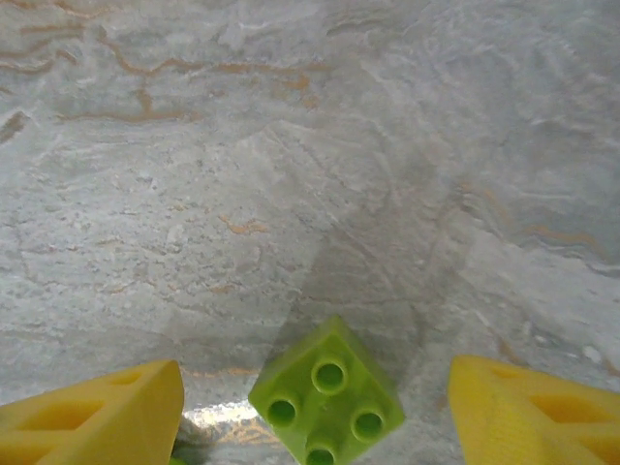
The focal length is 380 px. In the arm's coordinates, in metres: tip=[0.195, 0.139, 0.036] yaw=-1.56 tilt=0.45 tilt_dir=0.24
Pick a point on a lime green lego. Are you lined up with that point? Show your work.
Lime green lego: at (327, 399)
Spot straight below the gripper: (317, 369)
Offset right in the picture ≈ 0.003 m
Offset up in the picture ≈ -0.009 m
Picture right, in the arm's axes = (cos(yaw), sin(yaw)) = (cos(-1.56), sin(-1.56)) = (0.011, -1.000)
Picture up, in the arm's axes = (-sin(yaw), cos(yaw)) = (1.000, 0.011)
Move = offset right · picture right + offset up · picture up = 0.003 · (0.011, -1.000) + (-0.009) · (1.000, 0.011) = (-0.009, -0.003) m
Target = tip + move = (0.195, 0.139) + (-0.009, -0.003) = (0.186, 0.136) m
Length of the move = √((-0.009)² + (-0.003)²) = 0.009 m
Lined up (within 0.02 m)? 0.009 < 0.02, so yes
